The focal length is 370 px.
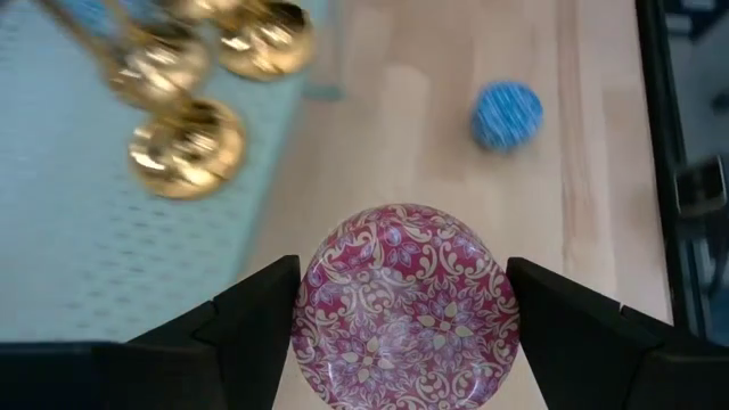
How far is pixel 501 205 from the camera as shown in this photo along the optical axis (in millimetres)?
362

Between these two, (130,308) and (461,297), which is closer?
(461,297)

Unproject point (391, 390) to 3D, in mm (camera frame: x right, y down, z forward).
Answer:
(6, 48, 98)

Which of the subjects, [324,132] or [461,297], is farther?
[324,132]

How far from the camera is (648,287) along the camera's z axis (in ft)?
1.102

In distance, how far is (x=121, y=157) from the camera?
0.225 meters

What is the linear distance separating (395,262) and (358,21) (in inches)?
16.58

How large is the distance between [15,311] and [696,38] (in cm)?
67.8

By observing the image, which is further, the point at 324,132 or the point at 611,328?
the point at 324,132

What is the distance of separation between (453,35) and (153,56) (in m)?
0.331

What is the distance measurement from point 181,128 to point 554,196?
13.12 inches

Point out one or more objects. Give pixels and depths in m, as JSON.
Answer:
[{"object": "pink patterned candle", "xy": [401, 306], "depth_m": 0.096}]

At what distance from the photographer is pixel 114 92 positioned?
0.789 ft

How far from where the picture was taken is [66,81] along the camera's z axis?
9.61 inches

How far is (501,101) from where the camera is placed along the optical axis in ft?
1.165

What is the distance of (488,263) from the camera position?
9.4 centimetres

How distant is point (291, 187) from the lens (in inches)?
14.41

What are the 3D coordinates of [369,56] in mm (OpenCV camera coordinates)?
(2, -175, 423)
